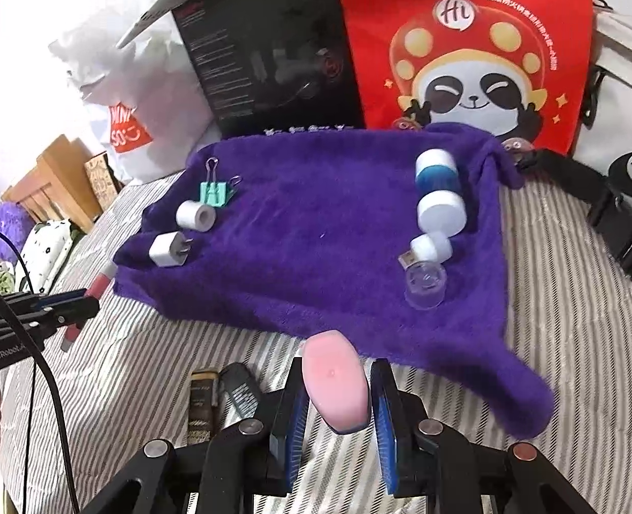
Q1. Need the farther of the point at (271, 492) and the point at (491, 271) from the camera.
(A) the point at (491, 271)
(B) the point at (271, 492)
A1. A

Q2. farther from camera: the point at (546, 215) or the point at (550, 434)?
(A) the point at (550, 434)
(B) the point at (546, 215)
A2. B

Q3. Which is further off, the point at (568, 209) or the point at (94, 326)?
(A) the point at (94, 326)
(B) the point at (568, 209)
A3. A

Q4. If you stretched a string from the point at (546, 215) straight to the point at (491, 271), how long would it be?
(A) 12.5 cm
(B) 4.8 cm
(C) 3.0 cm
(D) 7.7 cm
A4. A

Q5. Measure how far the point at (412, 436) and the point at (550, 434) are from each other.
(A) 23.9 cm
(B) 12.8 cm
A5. B

